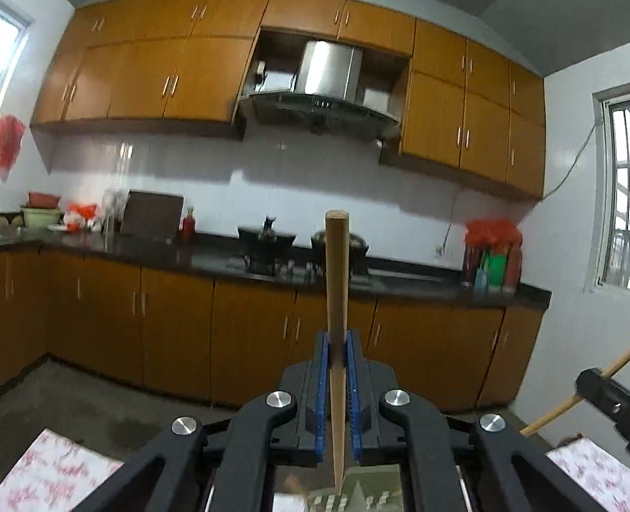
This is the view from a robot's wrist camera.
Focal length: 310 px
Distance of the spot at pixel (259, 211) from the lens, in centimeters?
Its depth is about 189.4 centimeters.
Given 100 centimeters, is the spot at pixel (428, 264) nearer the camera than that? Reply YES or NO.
NO
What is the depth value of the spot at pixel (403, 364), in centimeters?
About 148.9 centimeters.
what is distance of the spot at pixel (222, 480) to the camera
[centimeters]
Close to 4.9 centimeters.
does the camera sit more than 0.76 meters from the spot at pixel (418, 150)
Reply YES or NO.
YES
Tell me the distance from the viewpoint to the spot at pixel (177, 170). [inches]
71.7 inches.
